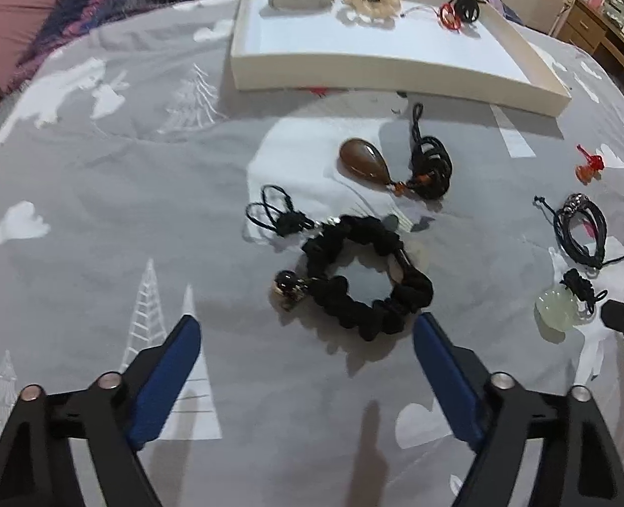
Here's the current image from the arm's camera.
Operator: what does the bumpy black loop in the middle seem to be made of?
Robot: it looks like it's mostly made of soft, gathered black fabric.
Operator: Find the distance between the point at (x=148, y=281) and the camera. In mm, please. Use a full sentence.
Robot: In this image, the depth of the point at (x=148, y=281) is roughly 154 mm.
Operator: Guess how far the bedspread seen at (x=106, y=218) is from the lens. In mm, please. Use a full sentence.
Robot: Relative to the camera, the bedspread seen at (x=106, y=218) sits at a depth of 166 mm.
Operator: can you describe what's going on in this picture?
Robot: several pieces of jewelry, like pendants on dark cords and a black scrunched loop, are laid out on a grey sheet printed with white trees and hearts. a shallow pale box with a few more small items sits at the top. two black and blue gripper fingers reach in from the bottom.
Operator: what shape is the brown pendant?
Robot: like a teardrop
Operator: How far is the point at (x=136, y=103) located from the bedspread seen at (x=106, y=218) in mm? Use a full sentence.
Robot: The 3D distance between the point at (x=136, y=103) and the bedspread seen at (x=106, y=218) comes to 109 mm.
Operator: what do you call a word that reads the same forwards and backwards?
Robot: it's called a palindrome, like "level".
